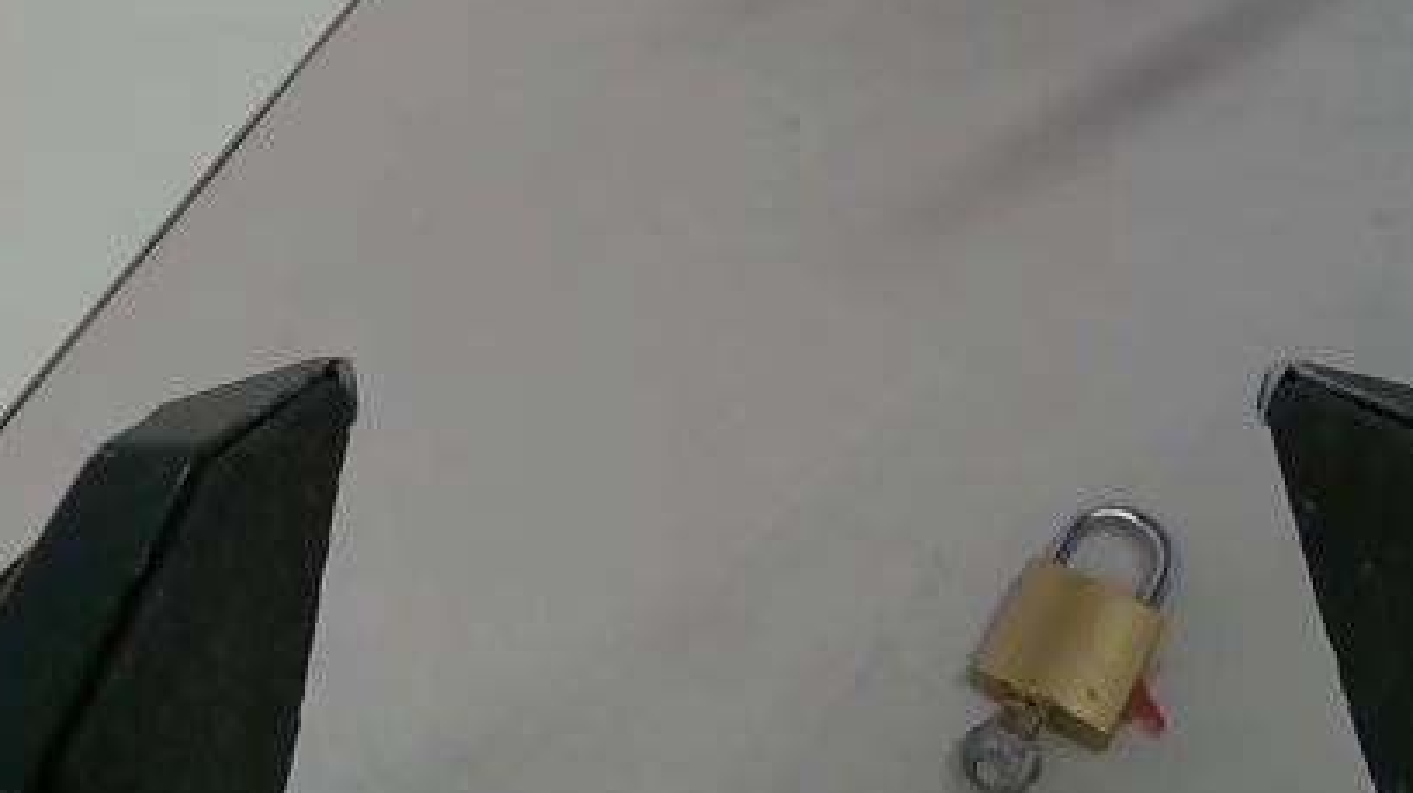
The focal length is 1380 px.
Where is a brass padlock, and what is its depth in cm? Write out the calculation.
Position in the image: (1061, 663)
Endpoints: (998, 619), (1135, 687)
Size in the image = √((1135 - 998)² + (687 - 619)²) = 153 px
Real size ≈ 2.2 cm
Distance = focal length · real size / size in the image = 1380 · 2.2 / 153 = 19.8 cm
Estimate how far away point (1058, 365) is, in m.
0.248
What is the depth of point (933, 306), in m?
0.259
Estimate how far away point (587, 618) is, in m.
0.227
